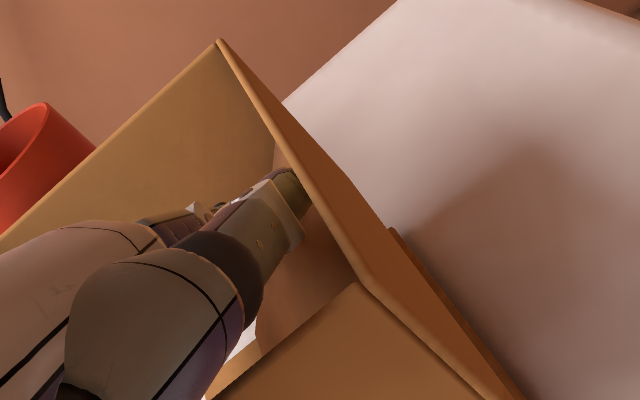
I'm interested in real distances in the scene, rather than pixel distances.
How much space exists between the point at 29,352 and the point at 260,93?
12.8cm

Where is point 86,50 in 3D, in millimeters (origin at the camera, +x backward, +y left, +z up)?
(-1143, 443, 283)

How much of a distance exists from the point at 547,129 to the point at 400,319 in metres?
0.207

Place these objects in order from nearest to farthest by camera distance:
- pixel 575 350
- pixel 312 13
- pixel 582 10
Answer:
pixel 575 350 < pixel 582 10 < pixel 312 13

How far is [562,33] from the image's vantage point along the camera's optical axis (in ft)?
1.069

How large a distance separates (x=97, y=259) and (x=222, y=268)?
22 mm

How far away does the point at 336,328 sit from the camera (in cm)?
11.1

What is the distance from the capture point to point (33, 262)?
0.093 metres

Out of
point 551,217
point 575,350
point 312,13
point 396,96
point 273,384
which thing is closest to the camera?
point 273,384

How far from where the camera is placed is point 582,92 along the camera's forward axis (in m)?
0.292

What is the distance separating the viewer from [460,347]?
0.478 feet

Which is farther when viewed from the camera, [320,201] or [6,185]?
[6,185]

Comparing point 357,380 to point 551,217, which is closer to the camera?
point 357,380

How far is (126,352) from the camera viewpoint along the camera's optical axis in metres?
0.083

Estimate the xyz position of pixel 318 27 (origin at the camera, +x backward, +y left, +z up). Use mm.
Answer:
(-1266, 3, 363)

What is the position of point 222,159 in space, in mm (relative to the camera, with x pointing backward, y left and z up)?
(-251, 41, 17)

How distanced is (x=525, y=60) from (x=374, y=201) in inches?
4.45

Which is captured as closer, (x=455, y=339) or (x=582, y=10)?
(x=455, y=339)

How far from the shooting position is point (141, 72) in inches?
47.10

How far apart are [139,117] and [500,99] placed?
0.192 metres

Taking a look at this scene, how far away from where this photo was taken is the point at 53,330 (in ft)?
0.263

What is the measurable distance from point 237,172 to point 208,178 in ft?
0.041

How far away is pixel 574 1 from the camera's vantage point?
35.1 centimetres
